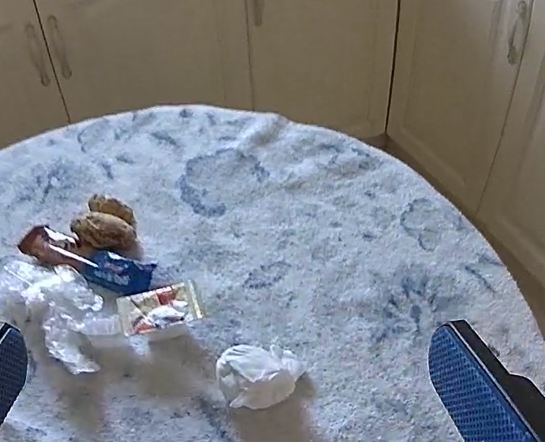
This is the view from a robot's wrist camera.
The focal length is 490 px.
Input: Quick one: depth of the whole round table at <393, 298>? Tell me briefly.
Output: The depth of the whole round table at <393, 298> is 307 mm.
